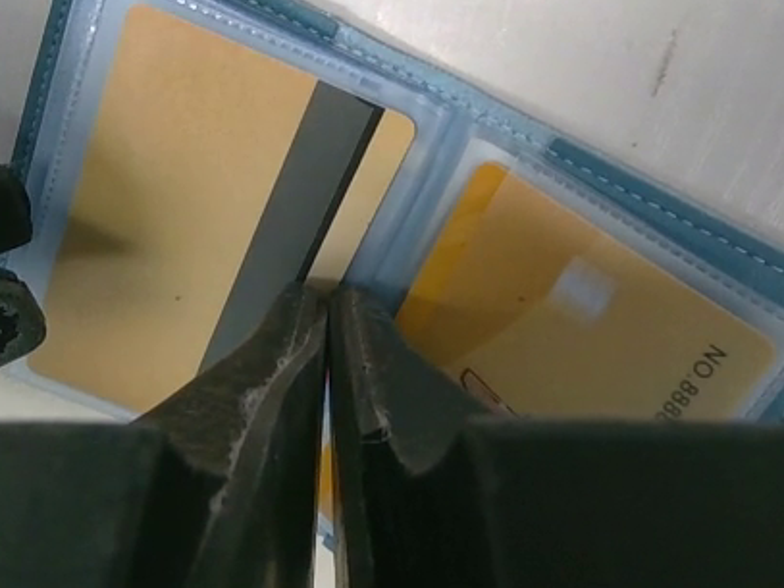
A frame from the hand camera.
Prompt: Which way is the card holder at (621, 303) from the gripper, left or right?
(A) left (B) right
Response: B

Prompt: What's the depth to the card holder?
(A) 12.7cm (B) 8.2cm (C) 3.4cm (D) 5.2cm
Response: A

